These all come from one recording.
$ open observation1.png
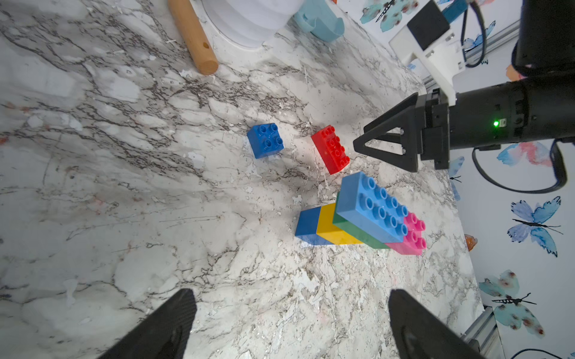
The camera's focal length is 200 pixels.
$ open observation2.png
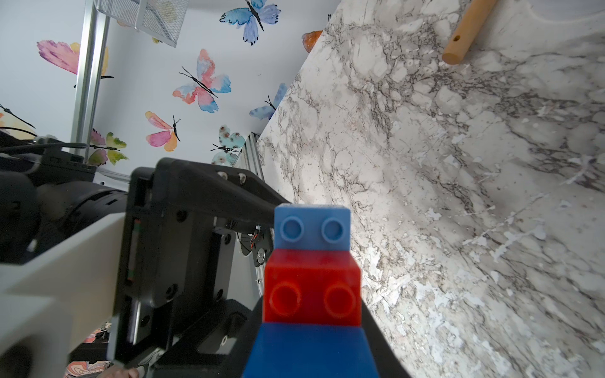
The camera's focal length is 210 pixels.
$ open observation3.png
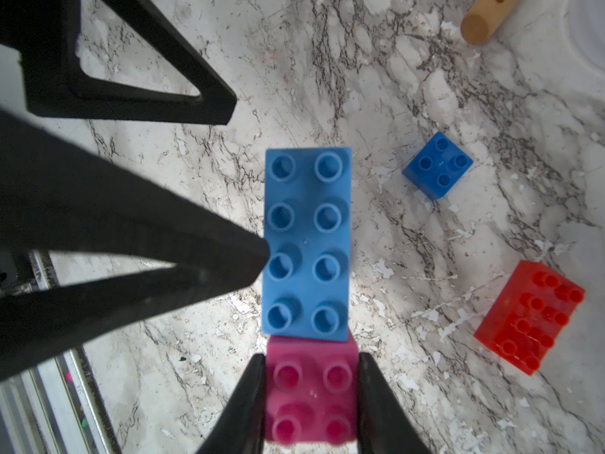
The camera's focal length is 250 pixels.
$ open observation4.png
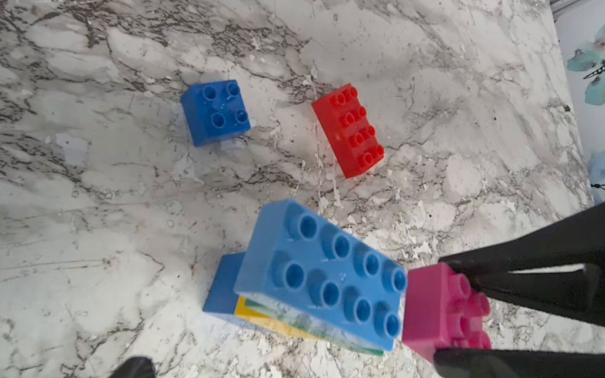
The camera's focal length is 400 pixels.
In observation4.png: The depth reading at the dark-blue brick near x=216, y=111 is 23.5 centimeters.
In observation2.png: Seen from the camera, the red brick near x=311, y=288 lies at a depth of 6.7 centimeters.
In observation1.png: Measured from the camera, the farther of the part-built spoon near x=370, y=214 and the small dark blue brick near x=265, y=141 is the small dark blue brick.
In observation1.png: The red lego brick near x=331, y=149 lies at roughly 29.7 centimeters from the camera.
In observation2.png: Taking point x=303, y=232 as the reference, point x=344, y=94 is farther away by 31.7 centimeters.
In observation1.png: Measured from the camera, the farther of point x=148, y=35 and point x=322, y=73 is point x=322, y=73.
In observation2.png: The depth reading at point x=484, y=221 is 20.5 centimeters.
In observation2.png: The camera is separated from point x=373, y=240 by 28.9 centimeters.
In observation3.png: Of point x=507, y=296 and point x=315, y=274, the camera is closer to point x=315, y=274.
